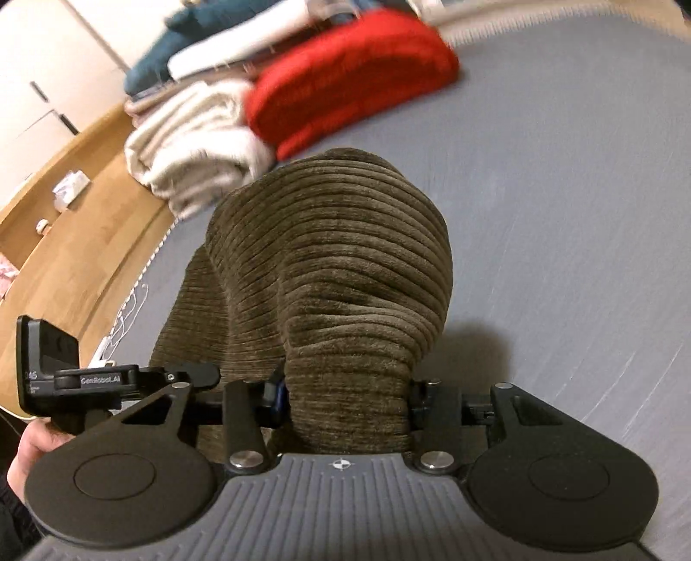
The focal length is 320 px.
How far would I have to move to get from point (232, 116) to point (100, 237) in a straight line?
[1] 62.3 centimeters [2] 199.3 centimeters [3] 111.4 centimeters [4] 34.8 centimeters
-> 1
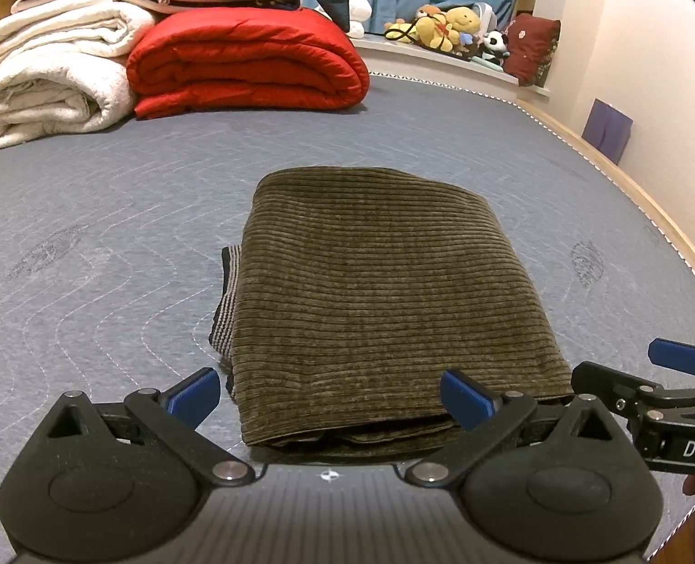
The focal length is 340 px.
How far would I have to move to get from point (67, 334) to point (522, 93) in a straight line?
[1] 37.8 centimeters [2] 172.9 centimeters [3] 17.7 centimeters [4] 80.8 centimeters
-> 2
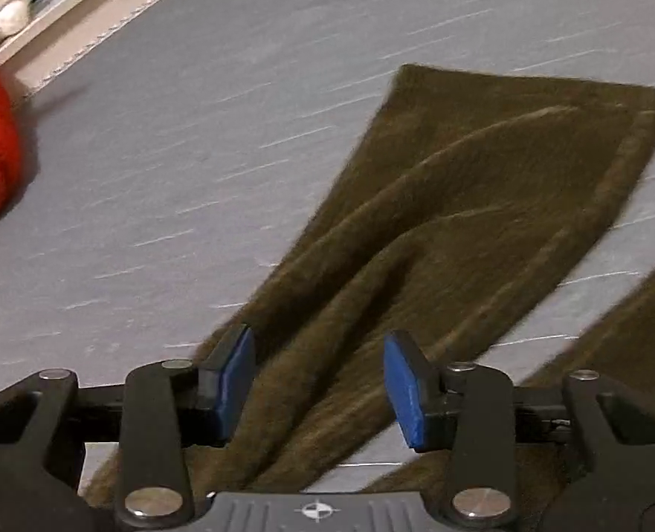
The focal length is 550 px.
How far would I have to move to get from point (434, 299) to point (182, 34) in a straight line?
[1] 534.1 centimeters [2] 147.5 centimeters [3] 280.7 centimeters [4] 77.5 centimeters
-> 4
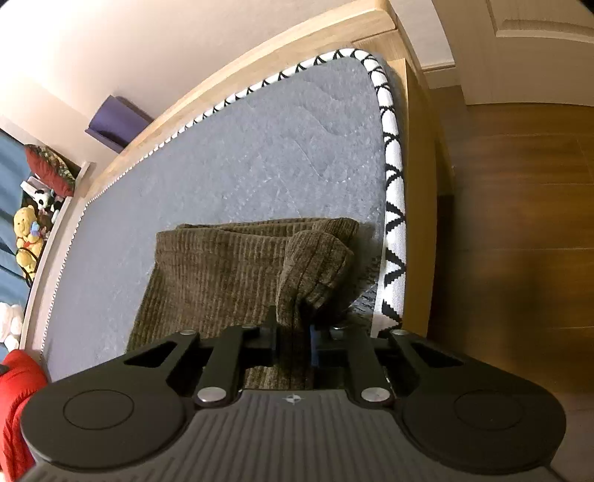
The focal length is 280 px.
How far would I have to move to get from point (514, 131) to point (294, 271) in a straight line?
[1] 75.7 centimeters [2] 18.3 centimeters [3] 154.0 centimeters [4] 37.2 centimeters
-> 1
